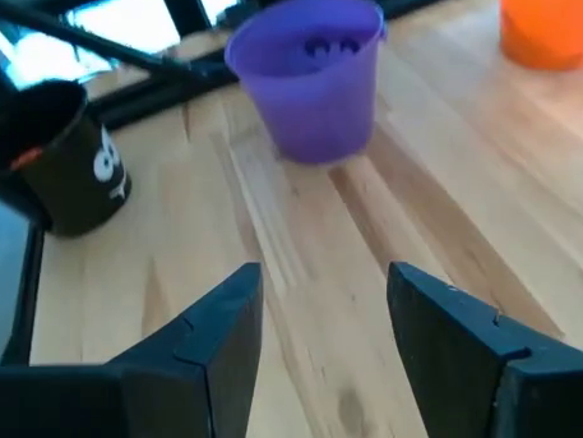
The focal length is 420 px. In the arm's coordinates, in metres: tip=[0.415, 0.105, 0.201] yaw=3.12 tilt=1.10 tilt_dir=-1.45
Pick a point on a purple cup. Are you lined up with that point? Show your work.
Purple cup: at (302, 50)
Going straight down, the gripper lands: below the picture
Gap right in the picture ≈ -0.038 m
Gap up in the picture ≈ 0.380 m
Picture right, in the arm's axes = (cos(yaw), sin(yaw)) = (cos(3.12), sin(3.12)) = (-1.000, 0.022)
Picture up, in the arm's axes = (-sin(yaw), cos(yaw)) = (-0.022, -1.000)
Move = gap right * picture right + gap up * picture up = -0.038 * (-1.000, 0.022) + 0.380 * (-0.022, -1.000) = (0.030, -0.381) m
Goal = tip + move = (0.415, 0.105) + (0.030, -0.381) = (0.445, -0.276) m
Distance to move = sqrt(0.030^2 + (-0.381)^2) = 0.382 m
Lined up (within 0.02 m)? 0.382 >= 0.02, so no
